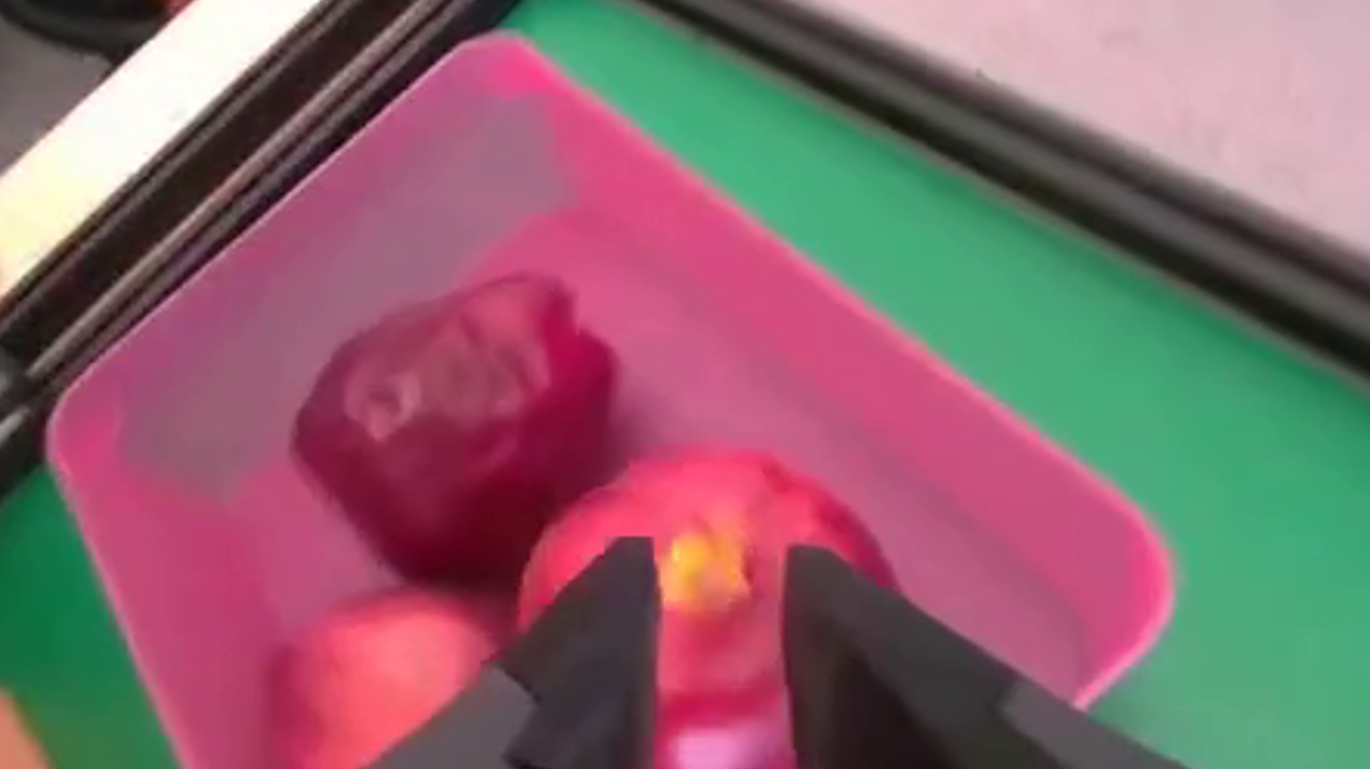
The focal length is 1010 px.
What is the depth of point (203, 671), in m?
0.263
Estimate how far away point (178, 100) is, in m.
0.479
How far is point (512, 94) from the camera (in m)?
0.324
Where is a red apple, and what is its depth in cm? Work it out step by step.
Pixel: (385, 662)
Endpoints: (276, 743), (464, 601)
Span in the image = √((464 − 276)² + (743 − 601)²) = 236 px
Real span ≈ 5.7 cm
Distance = focal length × real span ÷ span in the image = 1010 × 5.7 ÷ 236 = 24.4 cm
